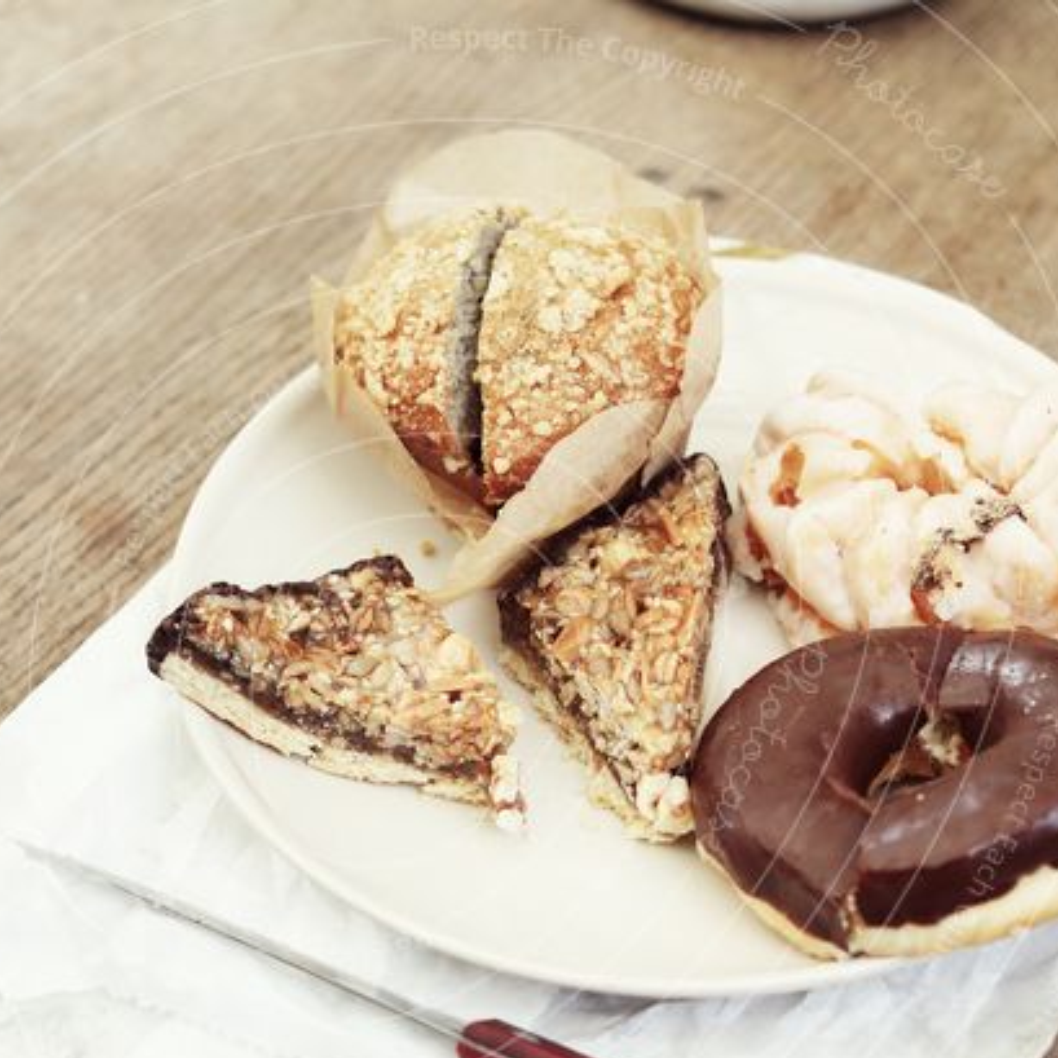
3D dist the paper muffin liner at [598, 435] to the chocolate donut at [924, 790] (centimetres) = 12
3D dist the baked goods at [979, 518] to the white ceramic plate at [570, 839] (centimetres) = 10
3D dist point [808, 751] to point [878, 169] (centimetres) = 24
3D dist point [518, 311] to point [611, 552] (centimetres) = 5
